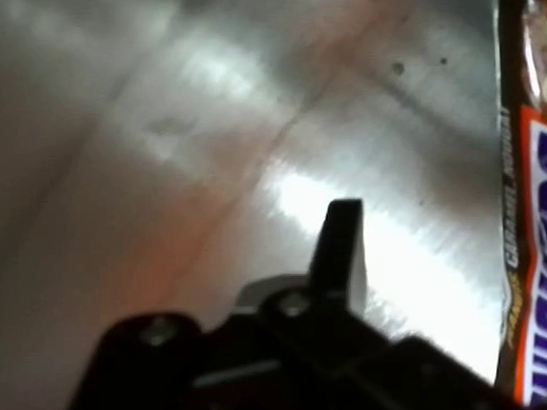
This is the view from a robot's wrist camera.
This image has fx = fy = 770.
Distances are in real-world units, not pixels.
How far do you reckon the spot at column 56, row 209 is from the spot at column 216, row 259?
Answer:
0.04 m
How far do you reckon the spot at column 333, row 260 is from the spot at column 434, row 133?
Answer:
0.06 m
How far do you reckon the spot at column 383, row 114 is from the spot at column 163, row 85?
Answer:
0.05 m
